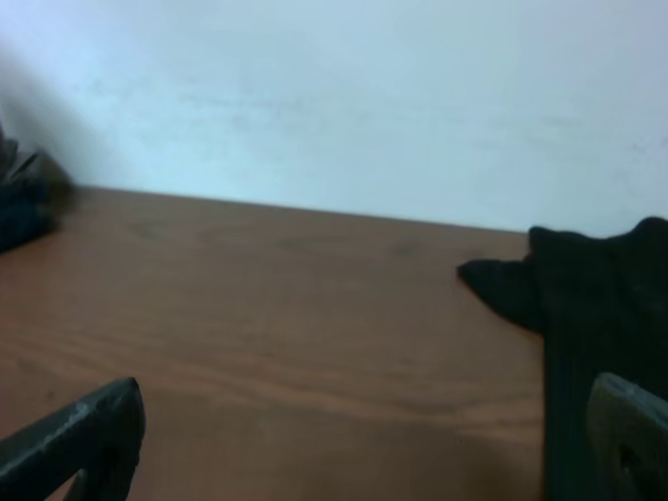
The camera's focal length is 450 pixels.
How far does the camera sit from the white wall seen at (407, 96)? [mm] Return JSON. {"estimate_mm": 547}
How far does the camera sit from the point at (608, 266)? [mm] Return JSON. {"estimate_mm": 507}
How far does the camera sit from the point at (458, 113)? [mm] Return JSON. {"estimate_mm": 546}
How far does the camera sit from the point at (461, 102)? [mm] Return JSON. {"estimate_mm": 539}
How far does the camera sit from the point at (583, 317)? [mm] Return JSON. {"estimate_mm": 423}
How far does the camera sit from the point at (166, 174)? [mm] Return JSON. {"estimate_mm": 665}
